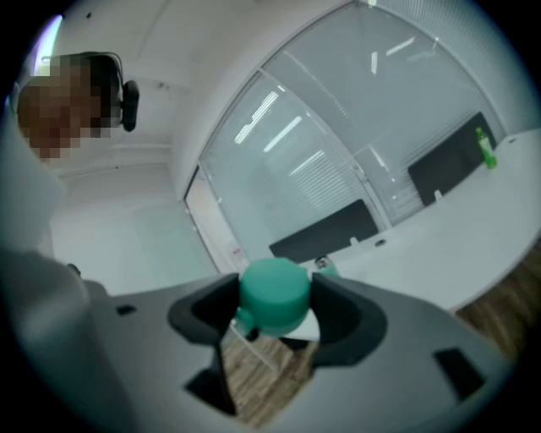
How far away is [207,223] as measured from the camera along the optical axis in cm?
208.9

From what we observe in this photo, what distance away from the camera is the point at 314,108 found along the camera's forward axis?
2.213ft

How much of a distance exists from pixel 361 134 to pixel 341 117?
0.521 feet

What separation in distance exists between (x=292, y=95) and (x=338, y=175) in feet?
2.221

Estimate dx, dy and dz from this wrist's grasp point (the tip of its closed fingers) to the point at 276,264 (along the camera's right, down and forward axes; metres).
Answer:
(0.010, -0.013, -0.012)

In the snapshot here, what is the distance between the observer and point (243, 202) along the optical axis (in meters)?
1.199

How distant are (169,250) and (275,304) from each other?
7.098 ft

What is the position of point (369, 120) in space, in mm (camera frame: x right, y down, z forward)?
(559, -534, 528)

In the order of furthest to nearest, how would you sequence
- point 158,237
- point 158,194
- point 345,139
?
point 158,194, point 158,237, point 345,139

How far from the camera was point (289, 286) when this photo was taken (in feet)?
0.263

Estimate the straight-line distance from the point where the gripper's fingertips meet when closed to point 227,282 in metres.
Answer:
0.040

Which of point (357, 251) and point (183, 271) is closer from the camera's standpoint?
point (357, 251)

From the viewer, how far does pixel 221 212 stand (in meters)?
1.417

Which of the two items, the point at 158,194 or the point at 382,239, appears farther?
the point at 158,194

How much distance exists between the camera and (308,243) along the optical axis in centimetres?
87.5

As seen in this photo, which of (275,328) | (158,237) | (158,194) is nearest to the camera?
(275,328)

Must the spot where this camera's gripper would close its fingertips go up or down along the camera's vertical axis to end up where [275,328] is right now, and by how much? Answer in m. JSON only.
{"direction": "down", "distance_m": 0.026}

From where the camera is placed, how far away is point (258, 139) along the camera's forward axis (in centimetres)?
96.9

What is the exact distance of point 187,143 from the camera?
1591mm

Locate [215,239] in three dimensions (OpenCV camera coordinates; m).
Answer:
(-1.055, 0.495, 2.221)

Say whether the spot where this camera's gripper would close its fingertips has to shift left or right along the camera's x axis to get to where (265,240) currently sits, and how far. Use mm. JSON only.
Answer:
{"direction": "left", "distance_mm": 57}

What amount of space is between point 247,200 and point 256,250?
51.0 cm

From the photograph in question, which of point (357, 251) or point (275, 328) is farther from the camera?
point (357, 251)

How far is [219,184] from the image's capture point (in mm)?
1360

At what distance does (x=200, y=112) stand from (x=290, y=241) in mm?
1940

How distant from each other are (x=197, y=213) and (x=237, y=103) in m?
1.838

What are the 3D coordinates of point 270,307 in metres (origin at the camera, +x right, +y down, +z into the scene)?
(-0.001, 0.060, 0.070)
